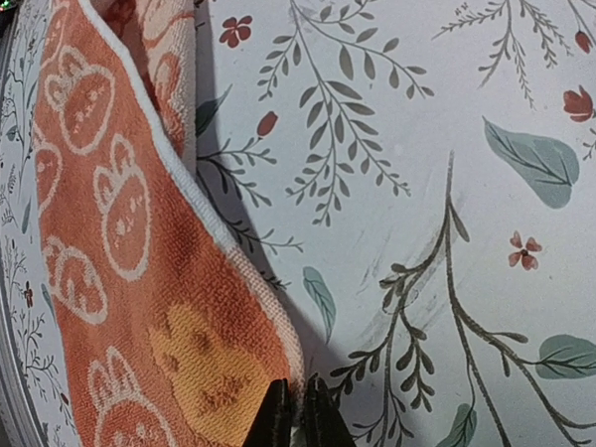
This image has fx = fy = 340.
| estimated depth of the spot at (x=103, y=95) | 14.4 cm |
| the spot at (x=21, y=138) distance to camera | 20.7 cm |
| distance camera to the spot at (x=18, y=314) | 20.0 cm |
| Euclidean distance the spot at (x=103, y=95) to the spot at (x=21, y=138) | 14.4 cm |
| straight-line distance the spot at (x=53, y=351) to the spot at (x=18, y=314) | 6.7 cm |
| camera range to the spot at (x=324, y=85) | 10.7 cm |
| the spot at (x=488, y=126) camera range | 8.6 cm |
